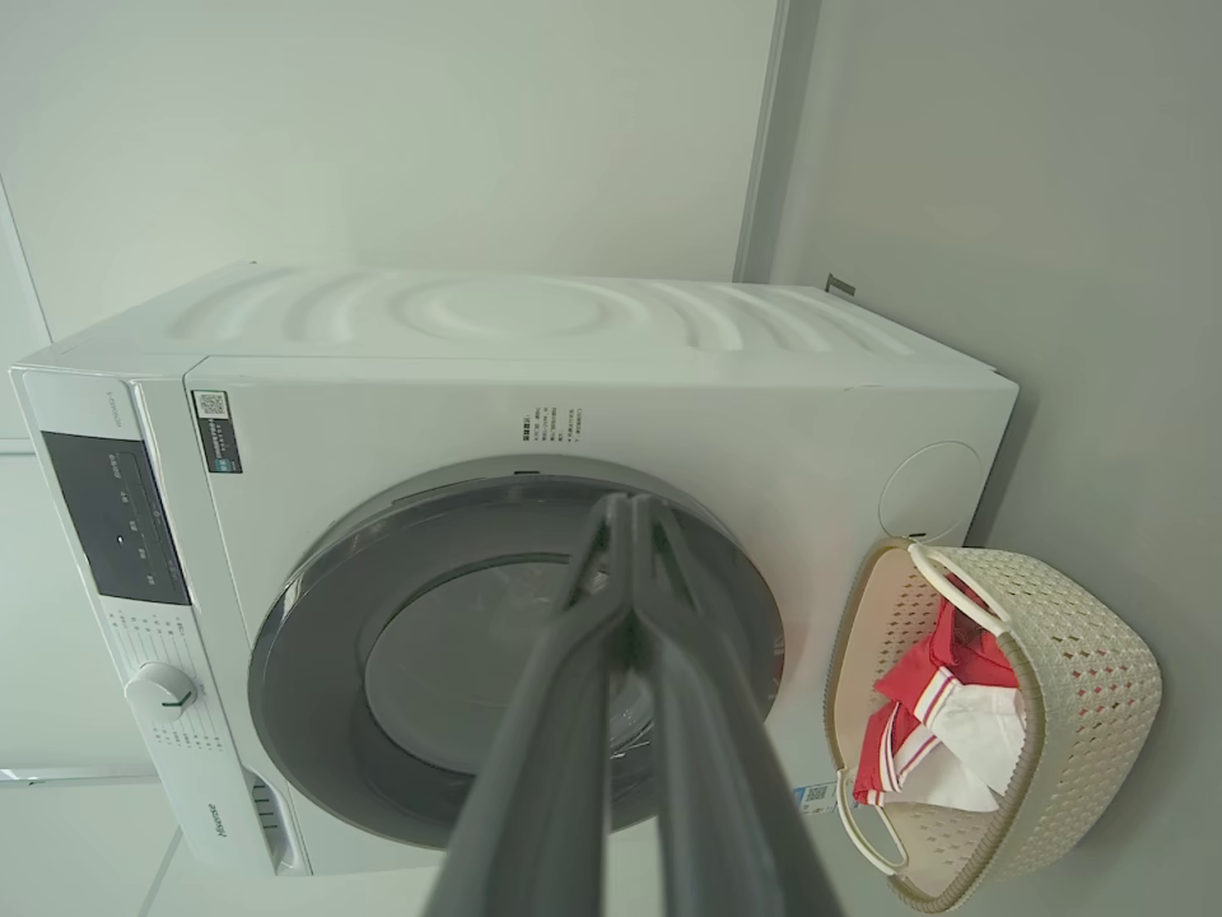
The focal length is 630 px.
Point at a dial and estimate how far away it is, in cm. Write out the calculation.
Pixel: (162, 692)
Opposite edges: (135, 673), (178, 716)
Apparent size = sqrt((178 - 135)^2 + (716 - 673)^2) = 61 px
Real size ≈ 4.3 cm
Distance from the camera = focal length * real size / apparent size = 630 * 4.3 / 61 = 44.4 cm
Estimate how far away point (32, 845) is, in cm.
103.0
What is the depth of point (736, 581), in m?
0.439
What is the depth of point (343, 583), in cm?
39.5
